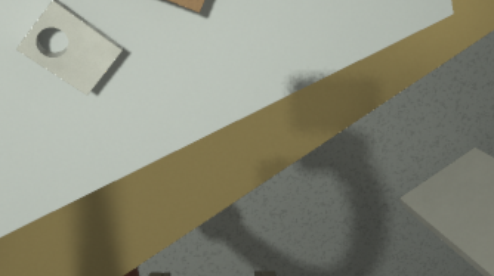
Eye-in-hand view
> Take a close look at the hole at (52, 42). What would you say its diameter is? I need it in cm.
roughly 2.3 cm
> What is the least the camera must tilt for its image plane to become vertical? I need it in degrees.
roughly 59 deg
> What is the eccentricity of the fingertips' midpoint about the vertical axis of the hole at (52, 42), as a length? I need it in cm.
roughly 5.6 cm
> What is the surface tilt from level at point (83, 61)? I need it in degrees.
roughly 0 deg
